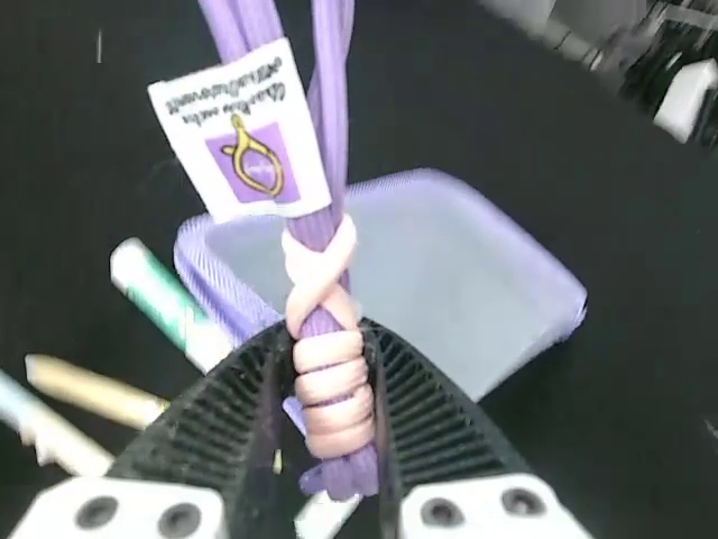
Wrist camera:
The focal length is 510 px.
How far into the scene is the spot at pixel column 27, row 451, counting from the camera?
It's 27.5 cm away.

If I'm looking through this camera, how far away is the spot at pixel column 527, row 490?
Somewhere near 7.9 cm.

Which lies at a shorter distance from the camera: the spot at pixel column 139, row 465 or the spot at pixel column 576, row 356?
The spot at pixel column 139, row 465.

